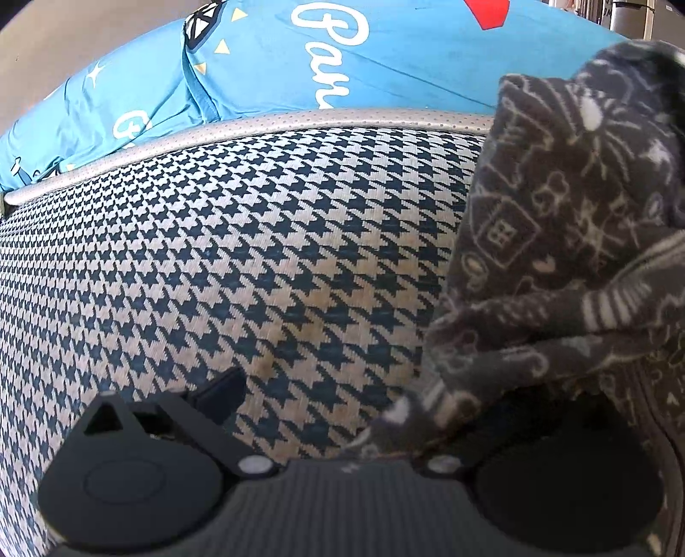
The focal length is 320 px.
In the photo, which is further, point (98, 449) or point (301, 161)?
point (301, 161)

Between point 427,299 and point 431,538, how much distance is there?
141 mm

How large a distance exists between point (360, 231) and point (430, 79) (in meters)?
0.211

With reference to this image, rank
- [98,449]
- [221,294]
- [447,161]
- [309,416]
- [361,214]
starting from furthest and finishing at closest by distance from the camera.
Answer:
[447,161], [361,214], [221,294], [309,416], [98,449]

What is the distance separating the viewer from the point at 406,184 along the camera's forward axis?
224 mm

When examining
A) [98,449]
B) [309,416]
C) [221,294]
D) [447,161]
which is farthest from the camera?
[447,161]

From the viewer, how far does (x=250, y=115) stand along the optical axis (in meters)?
0.308

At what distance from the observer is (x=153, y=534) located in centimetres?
3.4

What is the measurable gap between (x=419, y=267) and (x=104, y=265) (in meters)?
0.255

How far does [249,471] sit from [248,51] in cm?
37.8

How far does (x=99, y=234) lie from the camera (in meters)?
0.241

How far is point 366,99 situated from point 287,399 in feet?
0.989

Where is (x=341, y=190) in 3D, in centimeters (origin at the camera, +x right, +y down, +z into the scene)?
(-0.6, -7.7, 22.6)

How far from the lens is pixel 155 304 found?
18.8cm

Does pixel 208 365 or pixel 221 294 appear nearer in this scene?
pixel 208 365

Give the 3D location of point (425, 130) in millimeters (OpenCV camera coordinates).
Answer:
(74, -159, 273)

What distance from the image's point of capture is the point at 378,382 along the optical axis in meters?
0.150

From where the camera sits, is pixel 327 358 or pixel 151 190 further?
pixel 151 190

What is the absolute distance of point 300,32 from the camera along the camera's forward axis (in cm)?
24.8

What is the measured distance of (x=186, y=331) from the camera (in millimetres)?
175

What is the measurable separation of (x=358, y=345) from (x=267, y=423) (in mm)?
60

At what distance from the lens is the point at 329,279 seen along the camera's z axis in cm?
18.6

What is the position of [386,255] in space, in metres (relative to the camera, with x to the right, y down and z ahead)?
(0.022, -0.024, 0.190)
